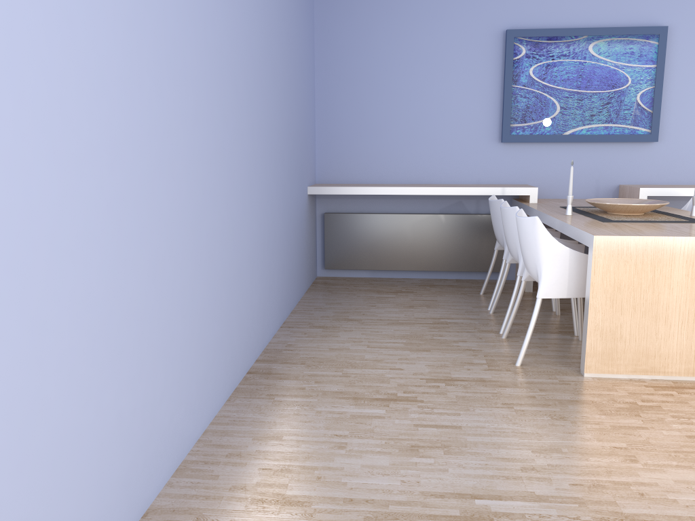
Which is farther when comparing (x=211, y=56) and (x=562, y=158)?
(x=562, y=158)

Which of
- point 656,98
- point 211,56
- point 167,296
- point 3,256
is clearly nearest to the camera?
point 3,256

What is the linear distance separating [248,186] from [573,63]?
10.5 ft

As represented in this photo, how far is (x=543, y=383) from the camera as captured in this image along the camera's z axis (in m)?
2.94

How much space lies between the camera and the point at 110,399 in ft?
5.47

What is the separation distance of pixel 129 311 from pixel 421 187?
3349mm

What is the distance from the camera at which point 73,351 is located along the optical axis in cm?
147

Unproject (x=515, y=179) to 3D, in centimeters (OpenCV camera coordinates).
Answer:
(144, -70, 516)

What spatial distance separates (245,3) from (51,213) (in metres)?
1.97

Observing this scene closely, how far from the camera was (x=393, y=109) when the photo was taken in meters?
5.16

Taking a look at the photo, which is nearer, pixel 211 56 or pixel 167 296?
pixel 167 296

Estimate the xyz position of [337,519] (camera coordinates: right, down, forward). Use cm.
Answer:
(-3, 80, 186)

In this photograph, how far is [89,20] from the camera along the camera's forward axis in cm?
152

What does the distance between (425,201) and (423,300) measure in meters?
1.07

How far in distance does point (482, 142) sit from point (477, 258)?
3.26 ft

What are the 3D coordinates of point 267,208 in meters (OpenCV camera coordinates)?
(-0.47, -0.30, 3.49)

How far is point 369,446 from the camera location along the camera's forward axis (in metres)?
2.32

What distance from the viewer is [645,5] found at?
4.82 m

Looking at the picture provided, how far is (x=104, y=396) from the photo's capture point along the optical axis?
1.63 metres

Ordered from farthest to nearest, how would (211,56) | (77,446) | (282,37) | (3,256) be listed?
1. (282,37)
2. (211,56)
3. (77,446)
4. (3,256)

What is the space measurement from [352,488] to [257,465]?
38 cm

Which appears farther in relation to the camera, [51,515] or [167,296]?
[167,296]

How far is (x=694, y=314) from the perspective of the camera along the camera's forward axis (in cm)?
292
